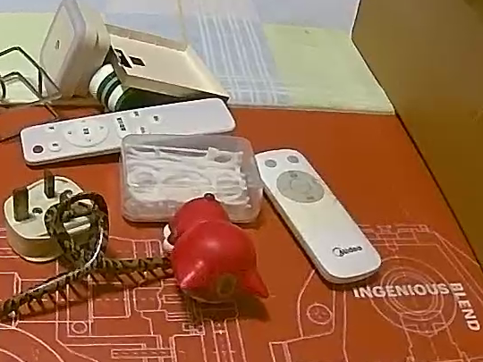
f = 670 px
- closer one (the long white remote @ (302, 199), the red figurine): red figurine
- depth of the white plug @ (24, 211) (centimetres): 37.2
- the red figurine width across (centimetres): 4.4
